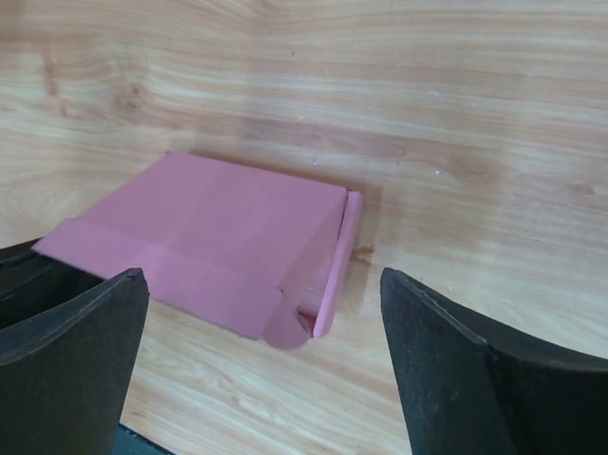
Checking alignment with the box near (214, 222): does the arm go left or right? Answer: left
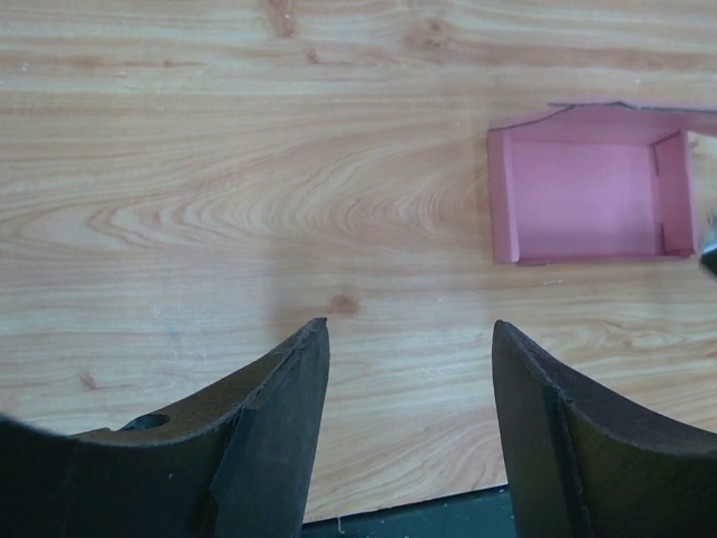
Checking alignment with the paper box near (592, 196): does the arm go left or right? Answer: right
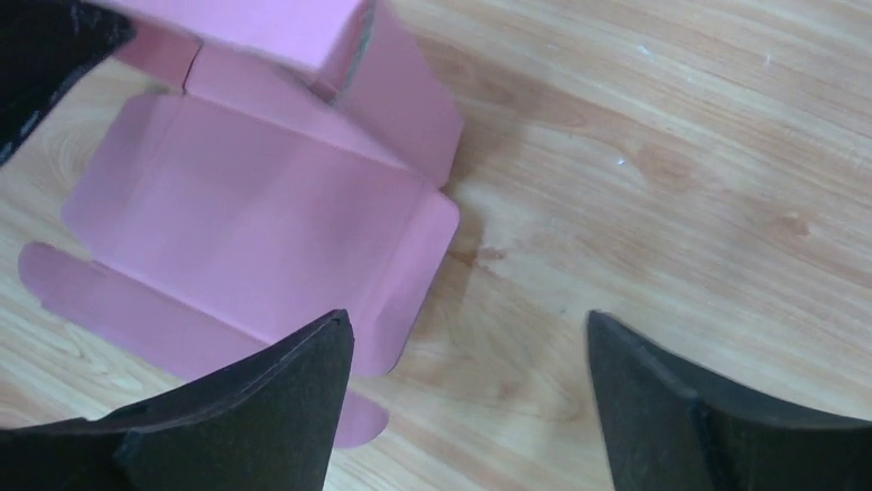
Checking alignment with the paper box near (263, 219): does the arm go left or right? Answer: left
